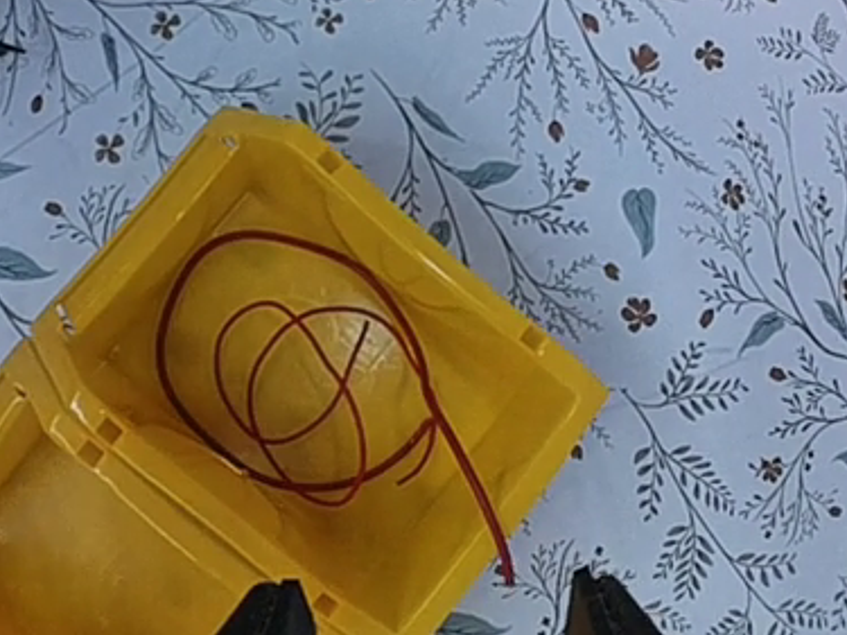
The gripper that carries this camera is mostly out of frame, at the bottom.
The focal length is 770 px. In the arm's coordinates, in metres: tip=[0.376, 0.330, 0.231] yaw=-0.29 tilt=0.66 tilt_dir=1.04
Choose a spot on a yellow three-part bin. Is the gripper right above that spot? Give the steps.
Yellow three-part bin: pixel (75, 545)
Going straight down, the gripper lands at: (334, 454)
Offset right in the image ≈ -0.111 m
Offset up in the image ≈ -0.040 m
Image right, in the arm's axes = (cos(yaw), sin(yaw)) = (cos(-0.29), sin(-0.29)) = (0.958, -0.286)
Image up, in the arm's axes = (-sin(yaw), cos(yaw)) = (0.286, 0.958)
Move = offset right × image right + offset up × image up = -0.111 × (0.958, -0.286) + (-0.040) × (0.286, 0.958) = (-0.118, -0.007) m
Target = tip + move = (0.376, 0.330) + (-0.118, -0.007) = (0.258, 0.323) m
Distance to move = √((-0.118)² + (-0.007)²) = 0.118 m
Lined up (within 0.02 m)? 0.118 ≥ 0.02, so no
